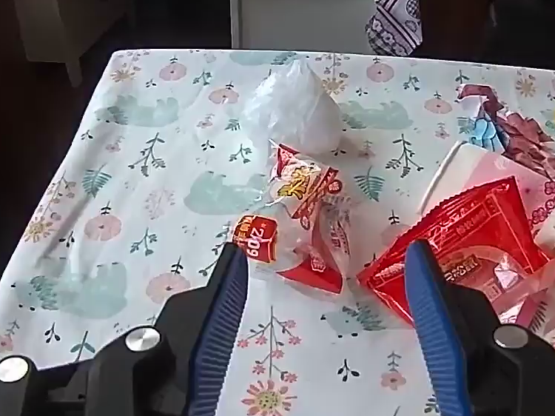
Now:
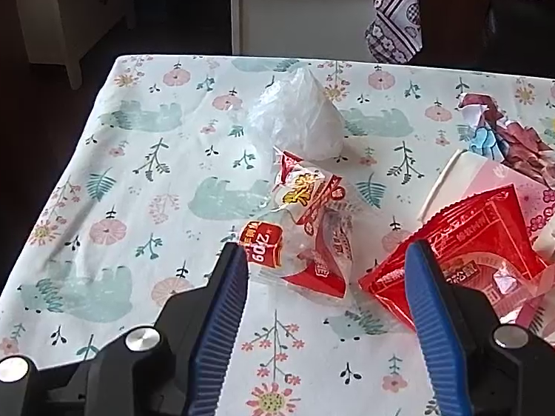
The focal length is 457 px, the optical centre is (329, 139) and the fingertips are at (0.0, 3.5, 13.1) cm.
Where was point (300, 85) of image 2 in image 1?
[297, 78]
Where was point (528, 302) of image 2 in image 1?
[530, 297]
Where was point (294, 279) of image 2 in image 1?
[290, 274]
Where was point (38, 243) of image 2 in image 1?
[33, 240]
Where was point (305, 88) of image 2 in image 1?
[302, 81]
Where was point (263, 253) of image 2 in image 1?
[257, 247]
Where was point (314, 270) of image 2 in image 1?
[310, 265]
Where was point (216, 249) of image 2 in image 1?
[212, 243]
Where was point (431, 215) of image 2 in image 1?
[430, 208]
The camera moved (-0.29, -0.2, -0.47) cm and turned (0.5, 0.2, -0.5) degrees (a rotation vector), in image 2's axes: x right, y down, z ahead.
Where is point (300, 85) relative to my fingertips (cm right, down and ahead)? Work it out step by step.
In image 1: (297, 78)
Lens distortion: small
With the camera's turn undone = (297, 78) rotated by (-0.5, -0.2, 0.5) degrees = (296, 82)
Parallax in x = 296 - 300 = -4 px, too small to triangulate
Estimated depth ~ 29.4 cm
Right of the camera = (x - centre x) * depth / focal length = (300 - 329) * 29.4 / 457 = -1.9 cm
Down from the camera = (y - centre y) * depth / focal length = (85 - 139) * 29.4 / 457 = -3.5 cm
From the fingertips = (right, down, depth) - fingertips = (-1.9, -3.5, 29.4) - (0.0, 3.5, 13.1) = (-1.9, -7.0, 16.3) cm
Would closing now pinch that exact spot? no
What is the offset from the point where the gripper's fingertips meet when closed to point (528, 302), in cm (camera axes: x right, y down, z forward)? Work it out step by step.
In image 1: (530, 297)
Lens distortion: too large to triangulate
Estimated depth ~ 20.8 cm
Right of the camera ~ 10.2 cm
Down from the camera ~ 8.3 cm
From the fingertips = (right, down, depth) - fingertips = (10.2, 8.3, 20.8) - (0.0, 3.5, 13.1) = (10.2, 4.8, 7.7) cm
Would closing now pinch that exact spot? no
